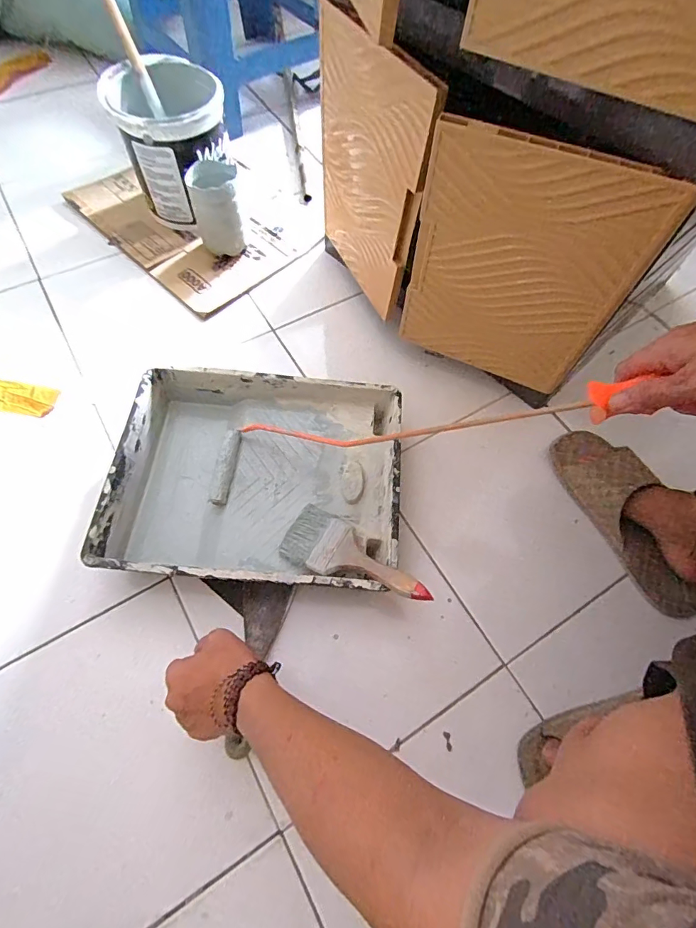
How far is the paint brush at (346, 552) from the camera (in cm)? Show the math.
Opposite edges: (287, 529), (433, 599)
True size across the line of sight ≈ 18.4 cm
Apparent size = √((433 − 287)² + (599 − 529)²) = 162 px
Focal length ≈ 440 px
Distance = focal length × true size / apparent size = 440 × 18.4 / 162 = 50.0 cm
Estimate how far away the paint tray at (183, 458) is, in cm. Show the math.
Opposite edges: (103, 482), (399, 504)
True size across the line of sight ≈ 38.5 cm
Apparent size = √((399 − 103)² + (504 − 482)²) = 297 px
Distance = focal length × true size / apparent size = 440 × 38.5 / 297 = 57.0 cm
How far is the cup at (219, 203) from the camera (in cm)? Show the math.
Opposite edges: (207, 159), (228, 257)
True size across the line of sight ≈ 16.8 cm
Apparent size = √((228 − 207)² + (257 − 159)²) = 100 px
Distance = focal length × true size / apparent size = 440 × 16.8 / 100 = 73.9 cm
